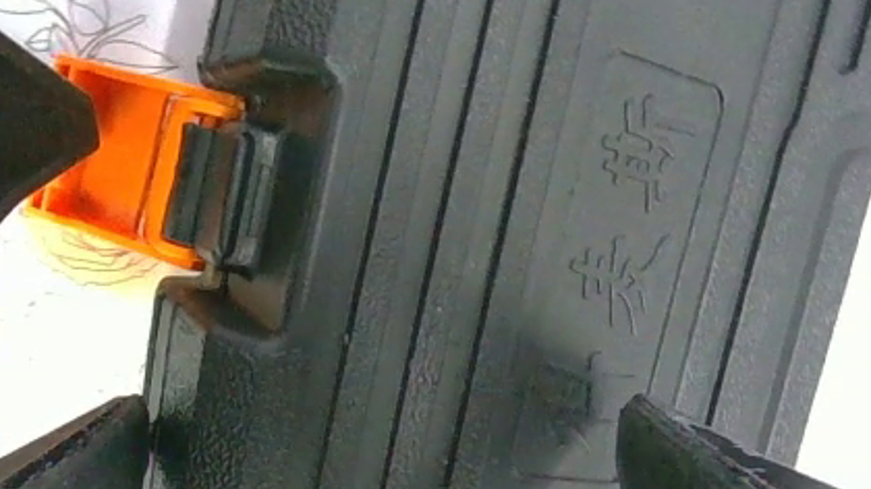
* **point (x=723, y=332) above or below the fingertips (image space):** above
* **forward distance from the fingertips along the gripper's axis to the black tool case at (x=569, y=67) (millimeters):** 35
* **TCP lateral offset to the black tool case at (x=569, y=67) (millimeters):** right: 31
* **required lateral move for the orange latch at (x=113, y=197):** left
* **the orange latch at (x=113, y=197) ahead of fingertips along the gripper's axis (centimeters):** 3.8
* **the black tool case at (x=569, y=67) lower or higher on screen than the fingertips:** higher
